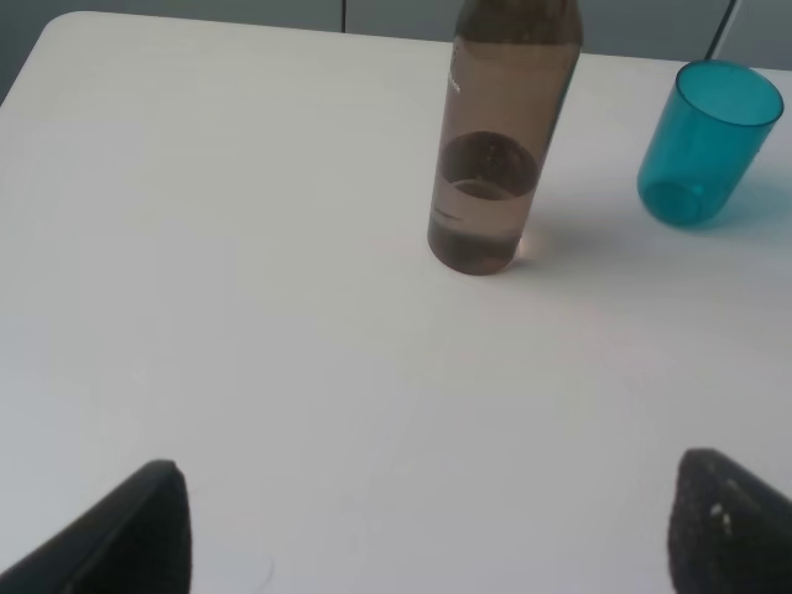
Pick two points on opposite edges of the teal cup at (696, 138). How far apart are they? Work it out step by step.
Physical size ~ 6.3 cm
Opposite edges: (661, 116), (746, 170)
Size in pixels = sqrt((746 - 661)**2 + (170 - 116)**2) = 101 px
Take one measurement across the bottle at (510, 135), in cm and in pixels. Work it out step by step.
Physical size ~ 6.0 cm
Opposite edges: (443, 125), (549, 141)
Size in pixels = sqrt((549 - 443)**2 + (141 - 125)**2) = 107 px
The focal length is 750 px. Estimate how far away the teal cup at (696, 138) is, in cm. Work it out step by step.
Depth = focal length * physical size / size in pixels = 750 * 6.3 / 101 = 46.8 cm
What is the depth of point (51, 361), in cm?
41.9
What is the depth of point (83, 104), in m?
0.559
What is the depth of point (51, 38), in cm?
60.6
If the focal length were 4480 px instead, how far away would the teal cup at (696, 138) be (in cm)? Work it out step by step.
Depth = focal length * physical size / size in pixels = 4480 * 6.3 / 101 = 279.4 cm
